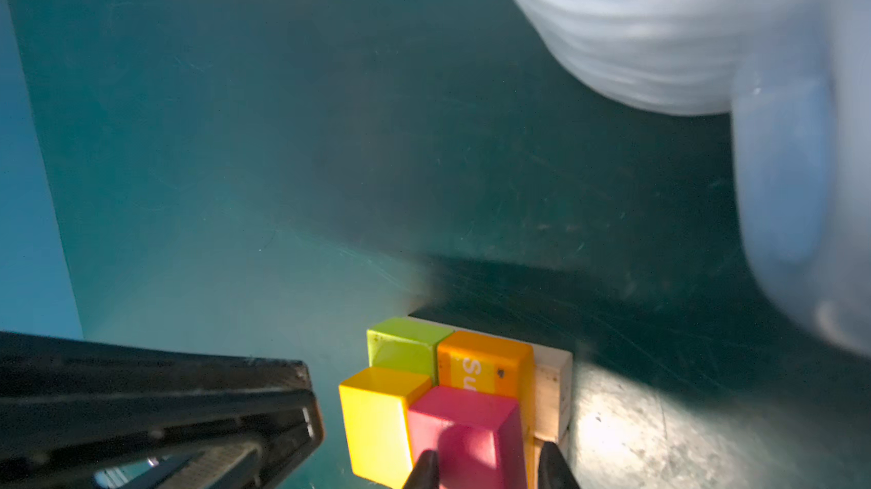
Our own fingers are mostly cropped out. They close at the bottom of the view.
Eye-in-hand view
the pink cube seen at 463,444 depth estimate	4 inches
